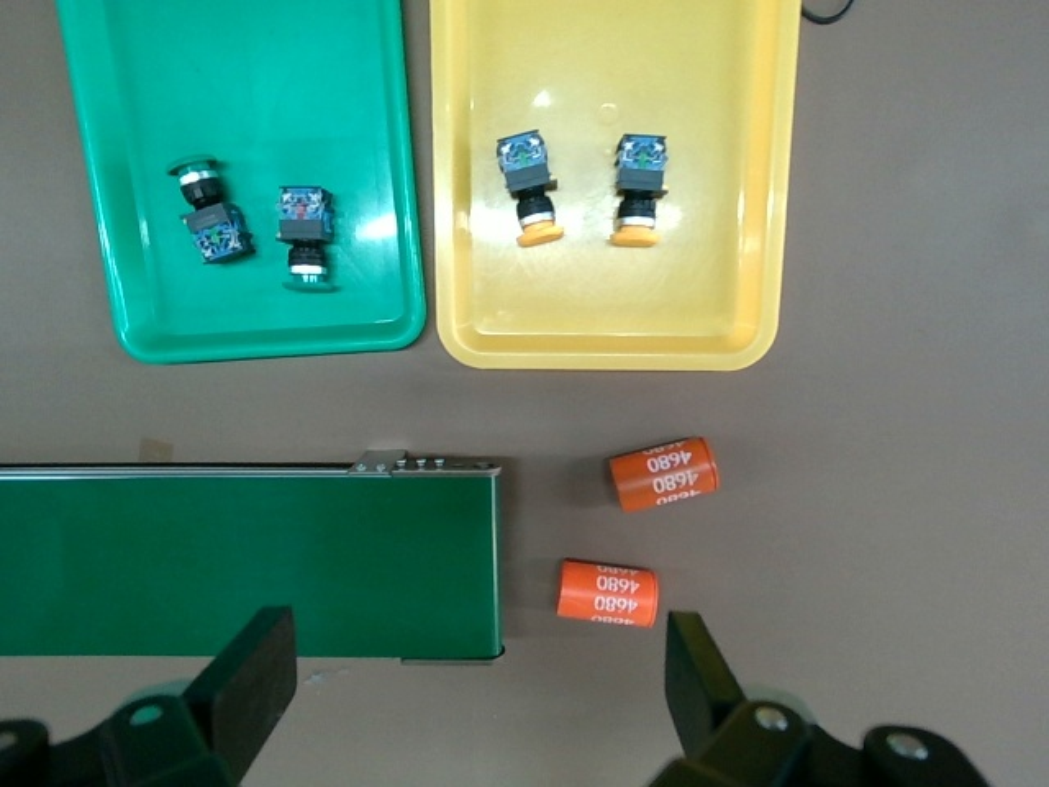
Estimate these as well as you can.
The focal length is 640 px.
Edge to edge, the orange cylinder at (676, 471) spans 1.7 inches.
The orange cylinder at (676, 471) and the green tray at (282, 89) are 17.0 inches apart.
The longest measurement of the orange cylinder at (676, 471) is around 3.1 inches.
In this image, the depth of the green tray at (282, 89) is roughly 19.4 inches.
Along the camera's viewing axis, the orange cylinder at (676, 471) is 19.8 inches out.
